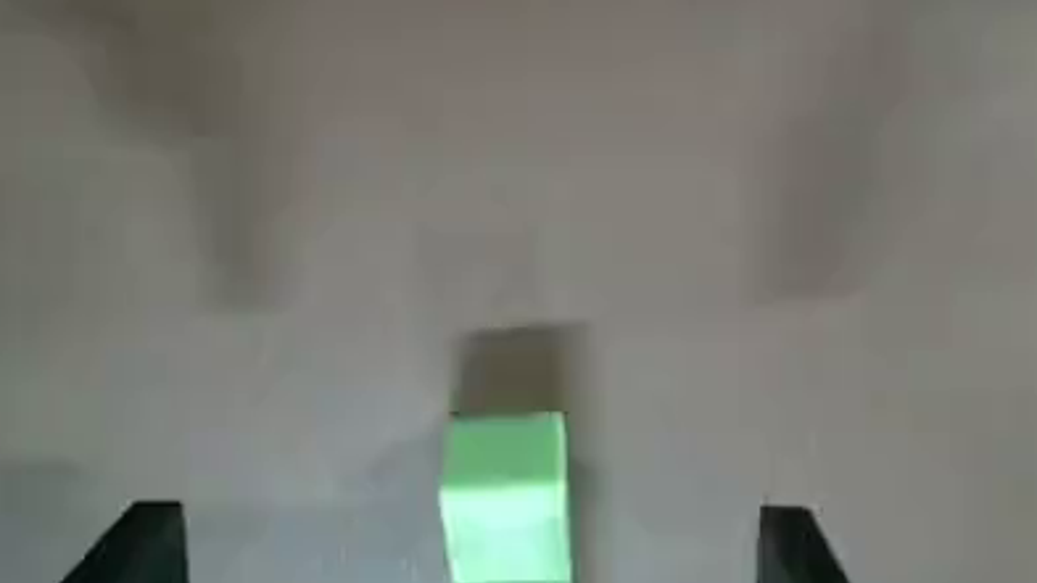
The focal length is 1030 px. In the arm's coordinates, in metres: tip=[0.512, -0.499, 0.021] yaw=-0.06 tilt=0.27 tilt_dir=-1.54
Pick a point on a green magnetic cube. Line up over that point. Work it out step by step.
Green magnetic cube: at (505, 491)
Where the gripper would land: (479, 506)
Offset right in the picture ≈ 0.005 m
Offset up in the picture ≈ 0.003 m
Picture right, in the arm's axes = (cos(yaw), sin(yaw)) = (cos(-0.06), sin(-0.06)) = (0.998, -0.060)
Picture up, in the arm's axes = (-sin(yaw), cos(yaw)) = (0.060, 0.998)
Move = offset right × picture right + offset up × picture up = 0.005 × (0.998, -0.060) + 0.003 × (0.060, 0.998) = (0.005, 0.003) m
New position = tip + move = (0.512, -0.499) + (0.005, 0.003) = (0.517, -0.496) m
Length of the move = √(0.005² + 0.003²) = 0.006 m
Already lined up (within 0.02 m)? 0.006 < 0.02, so yes
